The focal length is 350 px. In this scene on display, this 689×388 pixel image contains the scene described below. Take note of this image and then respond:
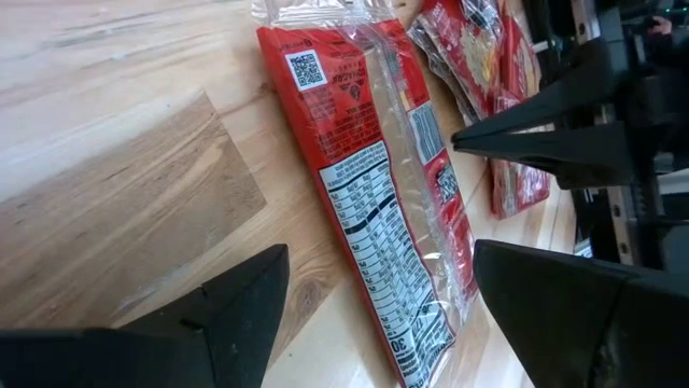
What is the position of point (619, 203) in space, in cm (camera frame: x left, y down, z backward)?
(-14.2, 0.3, -17.9)

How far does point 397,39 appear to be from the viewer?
0.17m

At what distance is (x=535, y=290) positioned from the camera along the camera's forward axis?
0.245ft

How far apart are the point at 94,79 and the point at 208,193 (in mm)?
39

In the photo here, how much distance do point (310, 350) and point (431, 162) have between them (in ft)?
0.34

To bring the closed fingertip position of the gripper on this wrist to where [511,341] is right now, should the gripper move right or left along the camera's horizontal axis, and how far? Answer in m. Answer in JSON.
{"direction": "right", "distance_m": 0.031}

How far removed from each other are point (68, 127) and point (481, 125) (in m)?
0.18

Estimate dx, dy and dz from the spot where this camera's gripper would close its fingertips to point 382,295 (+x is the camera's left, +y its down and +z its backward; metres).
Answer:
(-0.004, 0.020, -0.030)

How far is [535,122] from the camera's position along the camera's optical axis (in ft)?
0.61

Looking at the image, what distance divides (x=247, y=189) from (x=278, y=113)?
33mm

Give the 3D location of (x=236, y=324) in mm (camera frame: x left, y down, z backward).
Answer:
(23, 26, -72)

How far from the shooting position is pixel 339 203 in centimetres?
12.8

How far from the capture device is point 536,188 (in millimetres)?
322

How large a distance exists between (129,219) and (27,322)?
0.089ft

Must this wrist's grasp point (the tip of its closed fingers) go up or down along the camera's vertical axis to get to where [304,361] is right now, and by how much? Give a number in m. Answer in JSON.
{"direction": "down", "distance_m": 0.038}

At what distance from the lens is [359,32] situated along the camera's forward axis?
0.15 m

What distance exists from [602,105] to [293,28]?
159 mm

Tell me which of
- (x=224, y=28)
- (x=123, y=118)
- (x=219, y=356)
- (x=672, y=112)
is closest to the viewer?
(x=219, y=356)

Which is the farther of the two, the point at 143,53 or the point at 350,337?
the point at 350,337

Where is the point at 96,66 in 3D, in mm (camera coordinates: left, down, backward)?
(61, -32, -83)

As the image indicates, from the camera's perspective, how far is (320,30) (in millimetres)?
130

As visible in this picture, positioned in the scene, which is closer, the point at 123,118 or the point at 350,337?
the point at 123,118

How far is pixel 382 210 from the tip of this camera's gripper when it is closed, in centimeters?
3.8

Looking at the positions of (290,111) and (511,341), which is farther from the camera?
(290,111)

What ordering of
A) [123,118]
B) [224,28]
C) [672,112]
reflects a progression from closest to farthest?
[123,118], [224,28], [672,112]

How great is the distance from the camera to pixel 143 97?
0.298 feet

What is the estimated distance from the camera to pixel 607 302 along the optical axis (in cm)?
5.8
